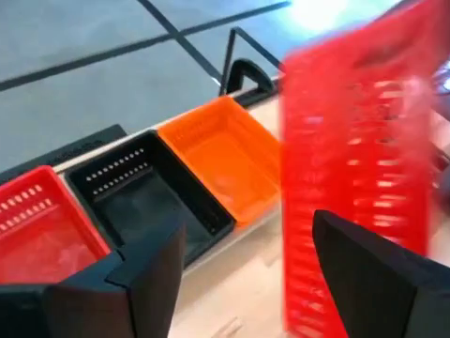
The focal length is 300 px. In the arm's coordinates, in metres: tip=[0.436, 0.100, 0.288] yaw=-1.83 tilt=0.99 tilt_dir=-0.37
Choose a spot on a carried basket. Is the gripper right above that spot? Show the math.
Carried basket: at (359, 160)
Where the gripper would land: below the image
Error right in the image ≈ 0.040 m
Error up in the image ≈ 0.023 m
Image right, in the arm's axes = (cos(yaw), sin(yaw)) = (cos(-1.83), sin(-1.83)) = (-0.256, -0.967)
Image up, in the arm's axes = (-sin(yaw), cos(yaw)) = (0.967, -0.256)
Move = error right · image right + error up · image up = 0.040 · (-0.256, -0.967) + 0.023 · (0.967, -0.256) = (0.012, -0.045) m
New position = tip + move = (0.436, 0.100) + (0.012, -0.045) = (0.448, 0.055) m
Length of the move = √(0.012² + (-0.045)²) = 0.047 m
Lined up (within 0.02 m)? 0.047 ≥ 0.02, so no
